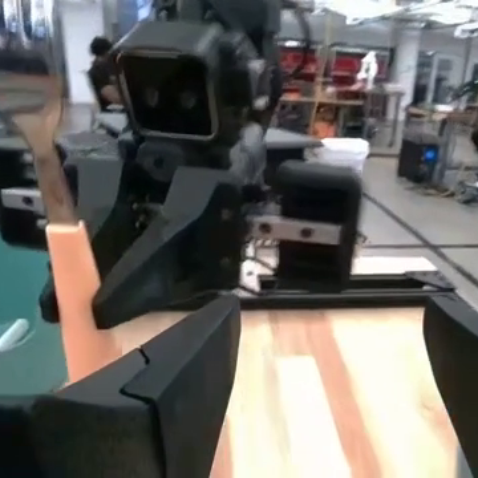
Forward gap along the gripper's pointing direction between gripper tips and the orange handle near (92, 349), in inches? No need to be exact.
1 in

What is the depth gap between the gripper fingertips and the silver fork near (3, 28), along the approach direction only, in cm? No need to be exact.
2 cm

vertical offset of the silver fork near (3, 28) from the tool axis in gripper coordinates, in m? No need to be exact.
0.07 m up

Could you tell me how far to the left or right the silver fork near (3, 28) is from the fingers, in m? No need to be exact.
0.08 m to the left

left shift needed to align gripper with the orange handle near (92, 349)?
Yes

